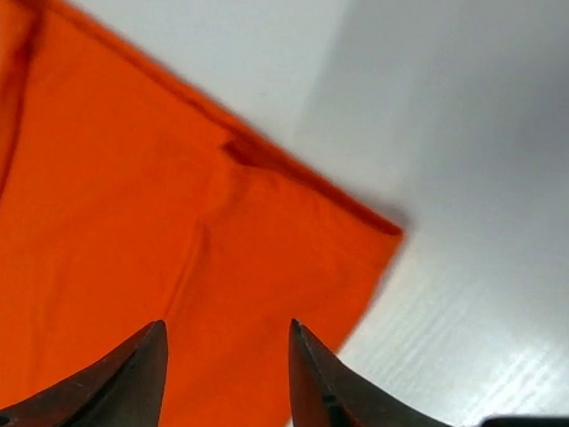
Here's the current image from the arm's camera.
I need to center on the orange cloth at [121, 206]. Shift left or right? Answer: Left
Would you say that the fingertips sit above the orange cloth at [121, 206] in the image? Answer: No
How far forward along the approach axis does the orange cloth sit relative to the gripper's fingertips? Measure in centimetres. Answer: 13.6 centimetres
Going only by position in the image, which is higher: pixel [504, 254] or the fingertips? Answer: Pixel [504, 254]
